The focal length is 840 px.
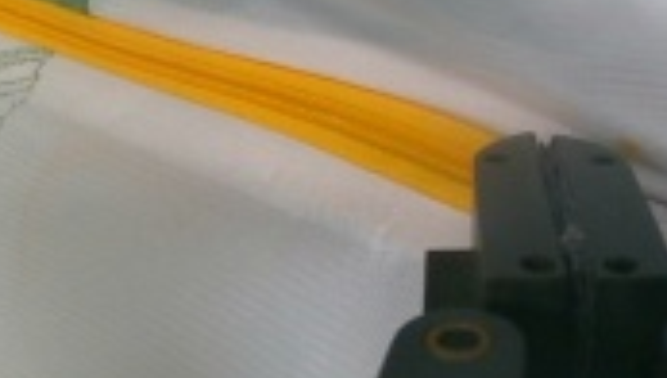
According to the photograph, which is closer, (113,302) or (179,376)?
(179,376)

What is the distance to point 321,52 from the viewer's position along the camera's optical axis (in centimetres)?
16.5

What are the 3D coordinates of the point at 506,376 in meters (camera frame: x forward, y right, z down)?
(0.065, 0.014, 0.015)

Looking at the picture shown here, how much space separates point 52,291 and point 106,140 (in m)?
0.032

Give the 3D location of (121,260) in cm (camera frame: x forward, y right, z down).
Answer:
(17.0, -4.0, 1.3)

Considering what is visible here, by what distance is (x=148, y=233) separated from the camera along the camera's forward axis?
16.9 centimetres

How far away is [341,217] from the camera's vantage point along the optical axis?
0.140m

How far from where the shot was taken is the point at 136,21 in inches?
7.46

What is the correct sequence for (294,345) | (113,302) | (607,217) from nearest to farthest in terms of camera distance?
(607,217) → (294,345) → (113,302)

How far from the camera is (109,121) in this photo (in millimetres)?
184

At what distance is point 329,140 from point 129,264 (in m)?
0.046

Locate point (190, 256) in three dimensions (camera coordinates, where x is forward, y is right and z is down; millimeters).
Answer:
(158, -25, 12)

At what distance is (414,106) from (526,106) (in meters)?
0.021

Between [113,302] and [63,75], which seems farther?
[63,75]

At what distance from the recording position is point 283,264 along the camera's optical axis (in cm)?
14.2

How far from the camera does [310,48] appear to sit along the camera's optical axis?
6.55 inches

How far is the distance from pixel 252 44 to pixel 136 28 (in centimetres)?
3.1

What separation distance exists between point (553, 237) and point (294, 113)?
0.087 metres

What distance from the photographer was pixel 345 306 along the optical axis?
0.415 ft

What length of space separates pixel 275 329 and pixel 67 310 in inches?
2.22

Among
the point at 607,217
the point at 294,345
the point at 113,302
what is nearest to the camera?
the point at 607,217

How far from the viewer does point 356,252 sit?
0.133 metres
